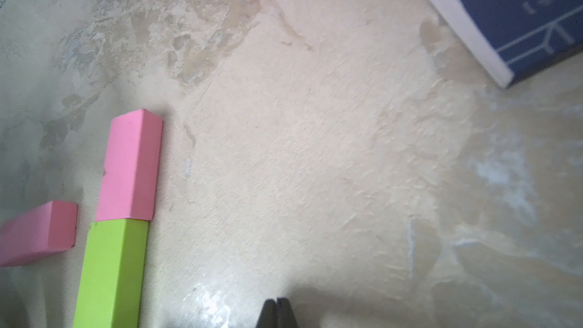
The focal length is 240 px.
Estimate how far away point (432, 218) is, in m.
0.088
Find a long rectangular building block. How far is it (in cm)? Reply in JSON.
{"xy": [107, 310], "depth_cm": 11.7}
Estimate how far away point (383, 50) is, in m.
0.110
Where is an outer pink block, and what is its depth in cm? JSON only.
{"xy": [131, 164], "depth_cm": 13.5}
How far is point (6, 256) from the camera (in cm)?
16.3
